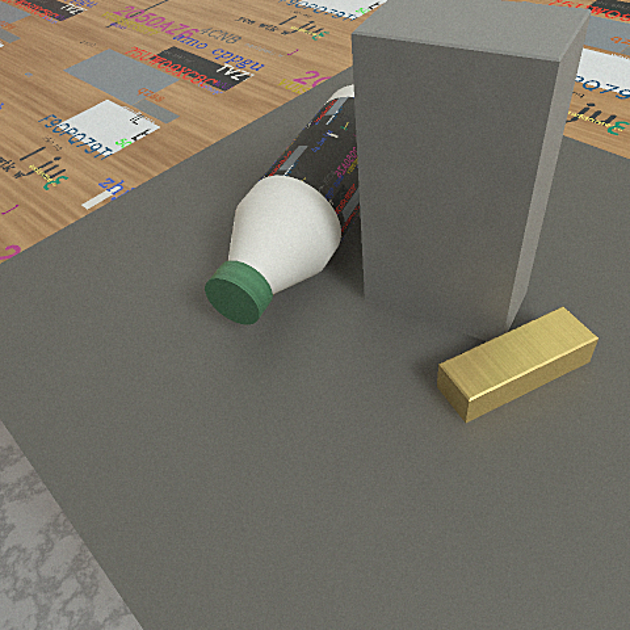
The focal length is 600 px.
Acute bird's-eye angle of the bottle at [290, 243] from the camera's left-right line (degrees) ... 64
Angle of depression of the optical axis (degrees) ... 47
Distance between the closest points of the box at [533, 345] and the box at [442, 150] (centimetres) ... 0.5
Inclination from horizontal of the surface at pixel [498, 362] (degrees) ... 0
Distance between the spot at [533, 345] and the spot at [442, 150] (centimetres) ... 9.5
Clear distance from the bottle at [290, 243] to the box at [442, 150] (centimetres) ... 2.0
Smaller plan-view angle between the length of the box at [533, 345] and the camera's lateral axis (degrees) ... 26
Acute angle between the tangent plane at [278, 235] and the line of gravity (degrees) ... 51
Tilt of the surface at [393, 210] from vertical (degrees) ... 0
